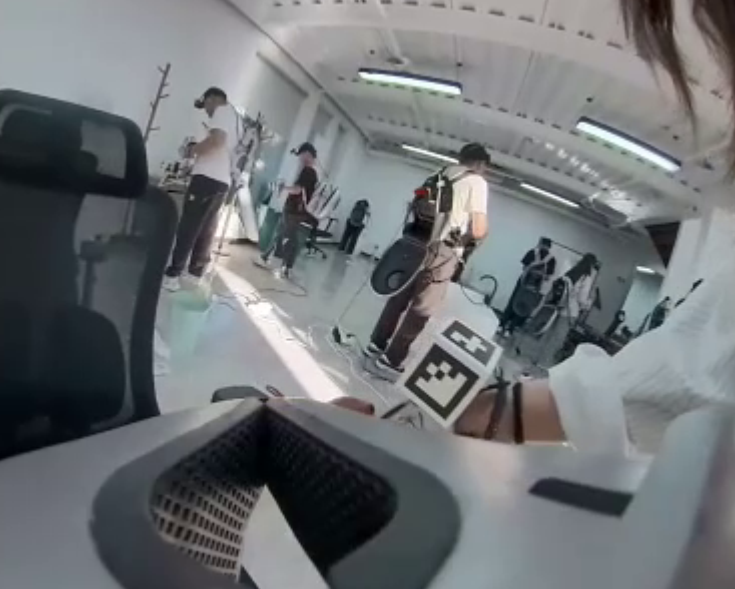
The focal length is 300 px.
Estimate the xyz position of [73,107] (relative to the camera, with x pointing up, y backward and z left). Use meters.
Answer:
(0.353, -0.317, 0.526)

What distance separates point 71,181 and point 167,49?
264.2cm

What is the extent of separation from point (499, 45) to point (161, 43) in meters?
3.143

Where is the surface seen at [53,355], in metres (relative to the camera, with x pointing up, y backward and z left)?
(-0.130, -0.333, 0.513)

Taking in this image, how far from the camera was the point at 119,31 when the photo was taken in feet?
4.126

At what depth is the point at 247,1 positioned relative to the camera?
213.7 centimetres

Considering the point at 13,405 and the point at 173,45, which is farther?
the point at 173,45

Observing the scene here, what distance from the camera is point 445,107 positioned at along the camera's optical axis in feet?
13.113

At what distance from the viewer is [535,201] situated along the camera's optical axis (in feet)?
16.933

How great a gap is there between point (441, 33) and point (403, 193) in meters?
2.792

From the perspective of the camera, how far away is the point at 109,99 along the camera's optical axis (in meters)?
1.465

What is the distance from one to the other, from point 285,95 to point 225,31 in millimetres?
1394

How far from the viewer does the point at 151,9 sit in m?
1.391

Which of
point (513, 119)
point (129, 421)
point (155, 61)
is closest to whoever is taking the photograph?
point (129, 421)

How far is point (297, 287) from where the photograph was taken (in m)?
3.386

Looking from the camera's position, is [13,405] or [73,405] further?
[73,405]

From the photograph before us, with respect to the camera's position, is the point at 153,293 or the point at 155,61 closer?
the point at 153,293

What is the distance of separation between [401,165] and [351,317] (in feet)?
10.186

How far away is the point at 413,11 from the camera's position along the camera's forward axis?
6.991 feet

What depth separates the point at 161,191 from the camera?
510 millimetres

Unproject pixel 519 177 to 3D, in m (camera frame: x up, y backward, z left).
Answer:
(1.934, -5.213, -2.770)

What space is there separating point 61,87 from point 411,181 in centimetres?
480.4

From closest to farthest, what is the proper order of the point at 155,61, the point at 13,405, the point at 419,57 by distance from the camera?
the point at 13,405
the point at 155,61
the point at 419,57
